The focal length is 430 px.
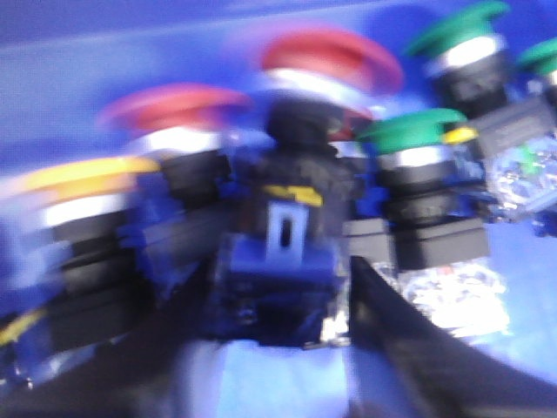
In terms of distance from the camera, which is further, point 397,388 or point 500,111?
point 500,111

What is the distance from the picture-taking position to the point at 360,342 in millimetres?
96

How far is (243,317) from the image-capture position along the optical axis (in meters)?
0.100

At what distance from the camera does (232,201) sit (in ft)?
0.372

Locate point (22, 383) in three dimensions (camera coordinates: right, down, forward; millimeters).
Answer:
(-64, 48, 107)

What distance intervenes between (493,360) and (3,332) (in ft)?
0.366

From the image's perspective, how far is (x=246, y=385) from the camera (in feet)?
0.462

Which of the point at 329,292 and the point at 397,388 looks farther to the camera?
the point at 329,292

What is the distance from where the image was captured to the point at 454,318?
12.7 cm

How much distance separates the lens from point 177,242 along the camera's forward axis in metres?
0.111

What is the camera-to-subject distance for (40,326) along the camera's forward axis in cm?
10.5

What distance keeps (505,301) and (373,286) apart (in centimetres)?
9.3

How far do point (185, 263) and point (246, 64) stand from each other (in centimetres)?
7.4

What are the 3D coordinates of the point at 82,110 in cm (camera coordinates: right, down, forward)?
(-6.1, -2.5, 13.5)

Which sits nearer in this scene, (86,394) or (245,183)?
(86,394)

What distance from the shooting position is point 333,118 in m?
0.114

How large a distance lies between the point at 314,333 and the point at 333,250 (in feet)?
0.066
